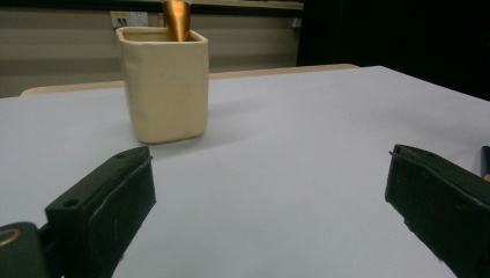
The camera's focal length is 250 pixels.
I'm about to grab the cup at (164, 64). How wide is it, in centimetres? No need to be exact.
8 centimetres
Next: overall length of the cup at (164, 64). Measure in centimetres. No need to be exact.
13 centimetres
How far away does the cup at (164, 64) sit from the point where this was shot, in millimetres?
232 millimetres
